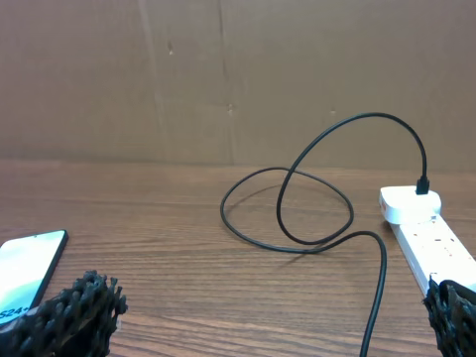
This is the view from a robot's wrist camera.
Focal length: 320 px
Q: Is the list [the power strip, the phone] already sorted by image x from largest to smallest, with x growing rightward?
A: Yes.
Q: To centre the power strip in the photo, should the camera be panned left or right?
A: Right.
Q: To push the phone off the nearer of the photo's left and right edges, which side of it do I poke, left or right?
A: Right.
